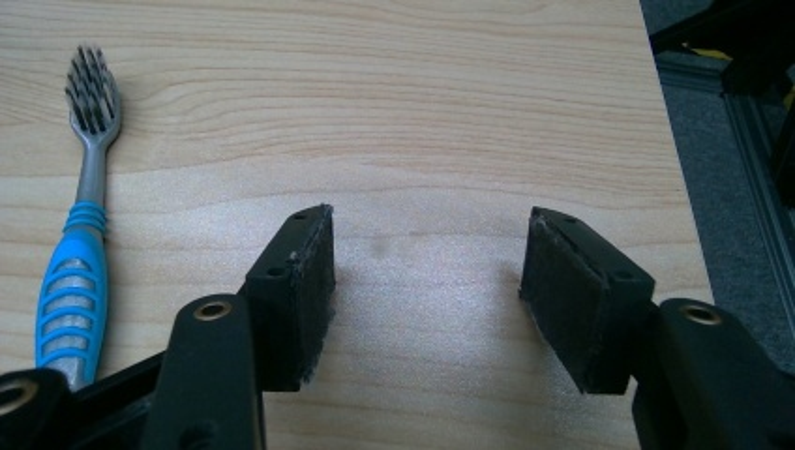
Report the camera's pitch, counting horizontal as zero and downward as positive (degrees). Around 61 degrees.
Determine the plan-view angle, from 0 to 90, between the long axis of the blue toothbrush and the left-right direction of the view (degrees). Around 74 degrees.
